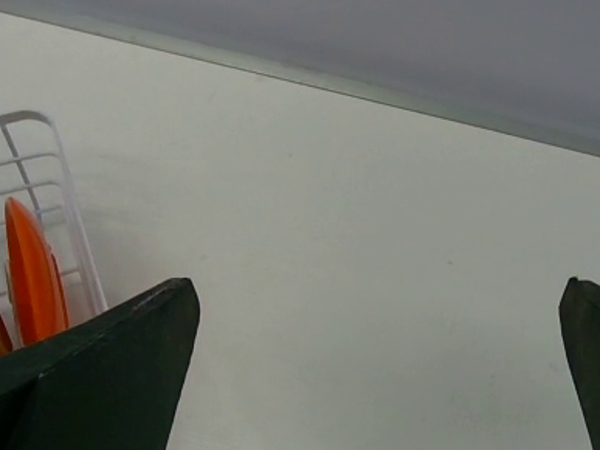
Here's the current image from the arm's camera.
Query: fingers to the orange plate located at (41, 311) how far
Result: 24.8 cm
